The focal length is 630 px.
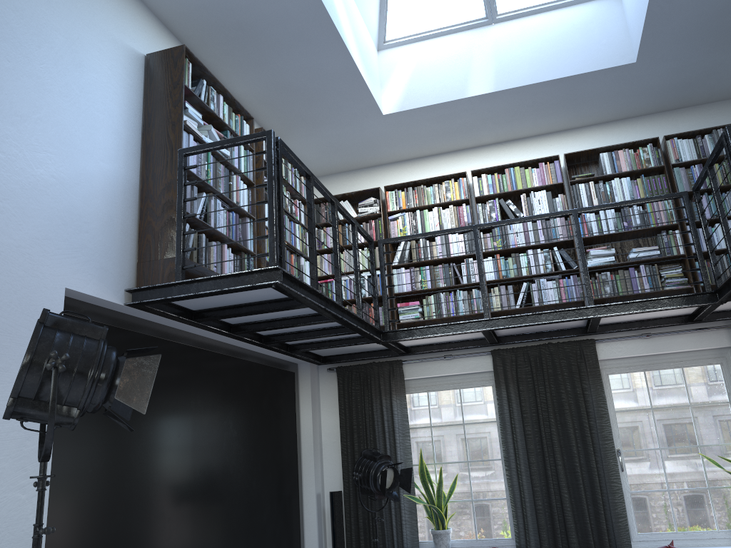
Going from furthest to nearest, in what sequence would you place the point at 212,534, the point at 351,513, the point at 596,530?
the point at 351,513, the point at 596,530, the point at 212,534

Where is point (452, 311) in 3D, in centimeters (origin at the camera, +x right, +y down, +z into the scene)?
(82, 60, 602)

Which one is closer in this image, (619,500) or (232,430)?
(232,430)

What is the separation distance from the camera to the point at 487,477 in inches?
232

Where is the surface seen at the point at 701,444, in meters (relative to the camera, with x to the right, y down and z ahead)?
(2.91, 1.70, 5.48)

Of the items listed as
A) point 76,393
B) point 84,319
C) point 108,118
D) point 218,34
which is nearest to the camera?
point 76,393

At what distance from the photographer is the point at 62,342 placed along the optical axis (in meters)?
2.12

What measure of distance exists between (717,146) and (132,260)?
384 centimetres

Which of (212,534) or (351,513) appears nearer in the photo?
(212,534)

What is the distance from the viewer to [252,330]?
4.58m

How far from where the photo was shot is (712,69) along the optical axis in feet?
18.2

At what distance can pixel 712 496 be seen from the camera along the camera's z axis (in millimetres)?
5352

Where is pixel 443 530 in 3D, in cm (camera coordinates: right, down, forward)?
(70, 252, 566)

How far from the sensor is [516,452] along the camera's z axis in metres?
5.63

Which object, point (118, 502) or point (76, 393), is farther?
point (118, 502)

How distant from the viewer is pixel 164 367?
4075mm

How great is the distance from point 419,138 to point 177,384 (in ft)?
11.5

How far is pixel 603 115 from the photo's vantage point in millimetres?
6224

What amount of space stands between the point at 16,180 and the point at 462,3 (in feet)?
13.9

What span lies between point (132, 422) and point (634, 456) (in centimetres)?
428

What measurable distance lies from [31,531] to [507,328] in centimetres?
362

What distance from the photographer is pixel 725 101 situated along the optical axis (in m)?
6.09

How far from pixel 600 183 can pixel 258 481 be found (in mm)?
4048
